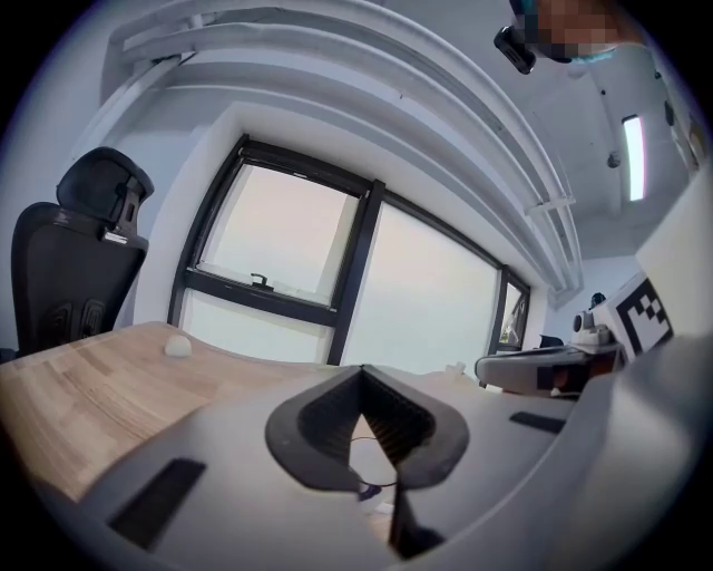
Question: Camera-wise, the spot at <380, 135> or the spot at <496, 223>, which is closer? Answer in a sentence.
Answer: Of the spot at <496, 223> and the spot at <380, 135>, the one nearer the lens is the spot at <380, 135>.

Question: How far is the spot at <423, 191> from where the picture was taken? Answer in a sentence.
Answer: The spot at <423, 191> sits 91.2 cm from the camera.

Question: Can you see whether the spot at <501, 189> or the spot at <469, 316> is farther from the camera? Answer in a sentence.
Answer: Between the spot at <501, 189> and the spot at <469, 316>, the object deeper in the scene is the spot at <469, 316>.

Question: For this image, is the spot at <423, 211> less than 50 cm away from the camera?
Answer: Nope

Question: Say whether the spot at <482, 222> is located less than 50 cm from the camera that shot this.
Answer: Nope

